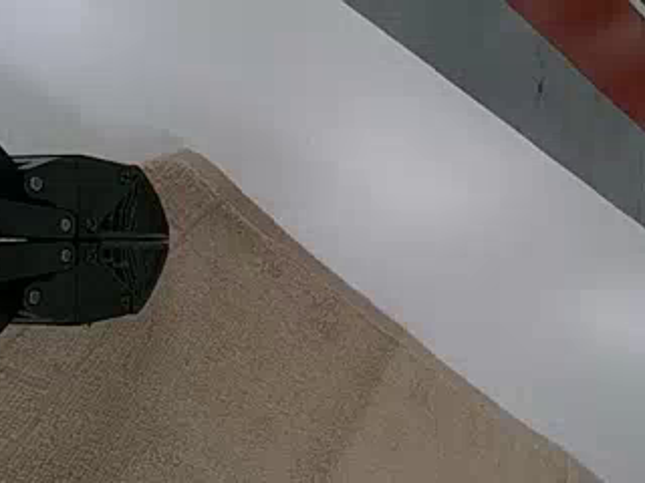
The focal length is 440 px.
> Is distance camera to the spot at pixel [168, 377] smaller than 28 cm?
Yes
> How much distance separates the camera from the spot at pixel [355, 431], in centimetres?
25.7 cm
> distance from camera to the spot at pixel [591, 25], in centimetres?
228.0 cm
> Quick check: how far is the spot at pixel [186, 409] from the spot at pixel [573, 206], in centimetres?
38.5 cm
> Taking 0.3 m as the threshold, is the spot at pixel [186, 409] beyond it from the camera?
No
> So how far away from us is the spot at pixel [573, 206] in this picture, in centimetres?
41.7 cm
